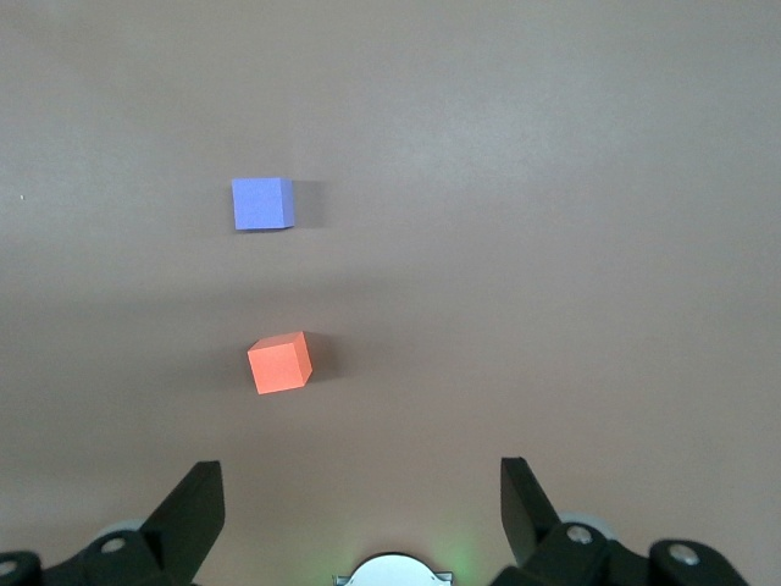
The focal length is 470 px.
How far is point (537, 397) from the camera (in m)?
0.681
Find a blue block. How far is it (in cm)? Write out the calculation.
Pixel: (261, 200)
Endpoints: (262, 179), (264, 229)
Span in the image = √((264 - 262)² + (229 - 179)²) = 50 px
Physical span ≈ 6.0 cm
Depth = focal length · physical span / span in the image = 470 · 6.0 / 50 = 56.4 cm
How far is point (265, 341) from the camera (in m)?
0.653
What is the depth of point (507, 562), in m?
0.739
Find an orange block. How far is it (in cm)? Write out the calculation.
Pixel: (281, 365)
Endpoints: (251, 369), (308, 357)
Span in the image = √((308 - 251)² + (369 - 357)²) = 58 px
Physical span ≈ 7.6 cm
Depth = focal length · physical span / span in the image = 470 · 7.6 / 58 = 61.6 cm
